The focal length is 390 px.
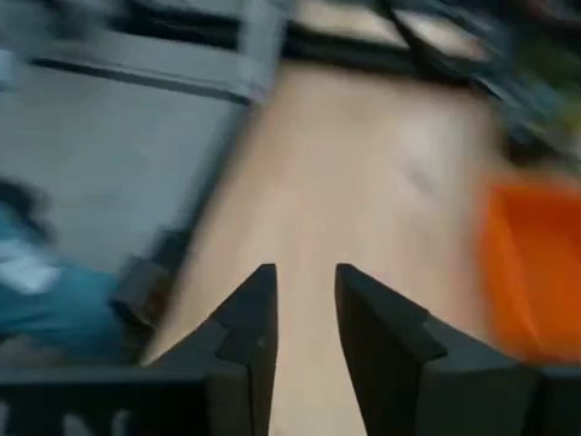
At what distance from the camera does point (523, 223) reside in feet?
1.357

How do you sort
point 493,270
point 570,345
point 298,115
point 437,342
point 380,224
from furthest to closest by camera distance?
point 298,115, point 380,224, point 493,270, point 570,345, point 437,342

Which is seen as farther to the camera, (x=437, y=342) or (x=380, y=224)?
(x=380, y=224)

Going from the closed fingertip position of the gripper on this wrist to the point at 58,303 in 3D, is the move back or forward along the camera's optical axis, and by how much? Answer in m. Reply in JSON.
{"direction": "forward", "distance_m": 0.180}

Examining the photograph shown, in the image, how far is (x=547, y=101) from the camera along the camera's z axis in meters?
0.433

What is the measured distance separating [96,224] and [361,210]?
28.3 cm

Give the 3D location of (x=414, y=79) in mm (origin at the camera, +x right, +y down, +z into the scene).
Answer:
(179, -201, 576)

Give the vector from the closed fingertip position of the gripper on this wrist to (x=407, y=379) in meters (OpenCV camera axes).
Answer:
(0.014, 0.008, -0.043)

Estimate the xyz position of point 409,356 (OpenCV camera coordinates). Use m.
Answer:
(0.020, 0.023, 0.065)

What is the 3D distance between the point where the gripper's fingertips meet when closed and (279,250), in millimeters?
288

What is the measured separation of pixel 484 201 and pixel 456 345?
0.358 m

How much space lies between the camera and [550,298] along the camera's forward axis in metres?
0.372

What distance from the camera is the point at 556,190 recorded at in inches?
15.44

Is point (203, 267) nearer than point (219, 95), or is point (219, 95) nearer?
point (203, 267)

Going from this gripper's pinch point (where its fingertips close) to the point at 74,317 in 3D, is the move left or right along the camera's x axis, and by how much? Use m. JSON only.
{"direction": "left", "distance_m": 0.171}

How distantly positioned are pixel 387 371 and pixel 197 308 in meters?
0.304

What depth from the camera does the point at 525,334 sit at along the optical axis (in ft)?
0.979

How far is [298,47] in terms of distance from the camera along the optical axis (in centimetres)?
58.5

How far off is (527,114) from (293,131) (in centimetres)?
26.3

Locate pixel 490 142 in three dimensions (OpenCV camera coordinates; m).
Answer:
(0.254, -0.096, 0.508)

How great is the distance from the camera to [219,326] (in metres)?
0.070

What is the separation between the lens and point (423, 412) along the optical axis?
0.062 meters

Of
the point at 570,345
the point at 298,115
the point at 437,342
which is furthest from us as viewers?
the point at 298,115

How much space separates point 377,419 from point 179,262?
0.324 metres

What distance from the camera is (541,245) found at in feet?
1.340

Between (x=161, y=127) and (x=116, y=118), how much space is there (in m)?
0.064

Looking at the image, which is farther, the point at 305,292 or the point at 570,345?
the point at 305,292
